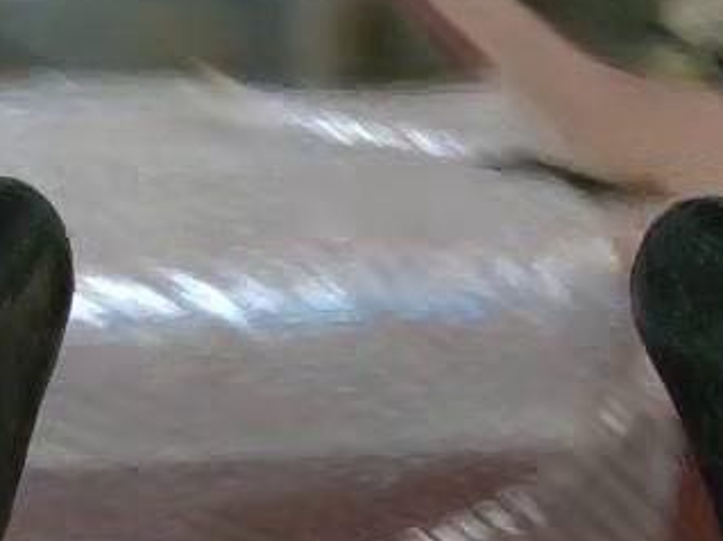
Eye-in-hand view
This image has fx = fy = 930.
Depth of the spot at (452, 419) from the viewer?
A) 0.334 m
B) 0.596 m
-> A)
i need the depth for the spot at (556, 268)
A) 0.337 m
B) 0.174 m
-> A)
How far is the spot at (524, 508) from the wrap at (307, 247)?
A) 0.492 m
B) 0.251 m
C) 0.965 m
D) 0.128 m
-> D)
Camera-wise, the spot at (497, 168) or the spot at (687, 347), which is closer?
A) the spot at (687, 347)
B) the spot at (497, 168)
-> A)
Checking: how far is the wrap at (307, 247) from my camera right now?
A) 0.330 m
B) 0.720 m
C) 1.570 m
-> A)
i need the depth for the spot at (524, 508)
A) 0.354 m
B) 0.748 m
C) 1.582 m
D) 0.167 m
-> A)
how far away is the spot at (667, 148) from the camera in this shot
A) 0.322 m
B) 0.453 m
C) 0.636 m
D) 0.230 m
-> B)
